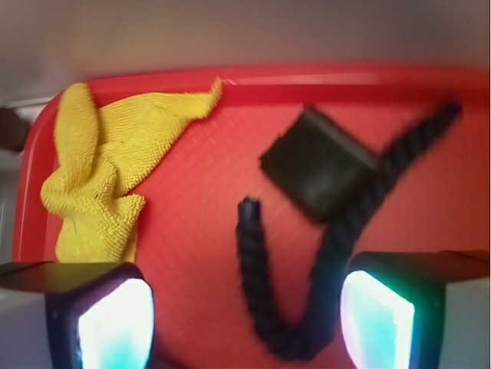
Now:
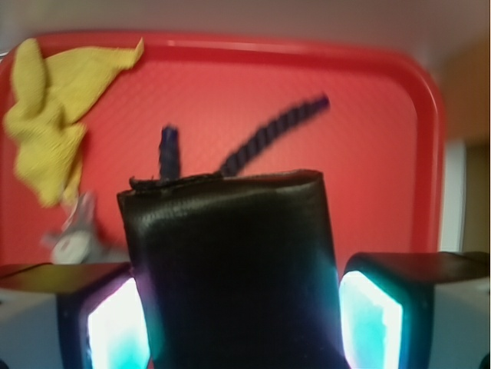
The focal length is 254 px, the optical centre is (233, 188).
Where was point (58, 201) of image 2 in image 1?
hidden
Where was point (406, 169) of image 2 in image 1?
out of view
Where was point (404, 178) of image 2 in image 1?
out of view
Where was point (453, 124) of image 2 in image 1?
out of view
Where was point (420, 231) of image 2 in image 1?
out of view
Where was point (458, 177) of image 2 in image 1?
out of view
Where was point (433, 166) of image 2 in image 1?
out of view
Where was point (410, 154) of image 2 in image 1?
out of view
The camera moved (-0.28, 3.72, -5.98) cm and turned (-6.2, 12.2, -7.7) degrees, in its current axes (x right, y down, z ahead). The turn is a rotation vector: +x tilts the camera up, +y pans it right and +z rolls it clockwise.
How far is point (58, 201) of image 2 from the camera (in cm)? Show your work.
Same point in image 1: hidden, so can't triangulate
Depth by eye ≈ 21.1 cm
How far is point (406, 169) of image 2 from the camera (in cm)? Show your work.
Same point in image 1: out of view, so can't triangulate
Depth by eye ≈ 22.2 cm
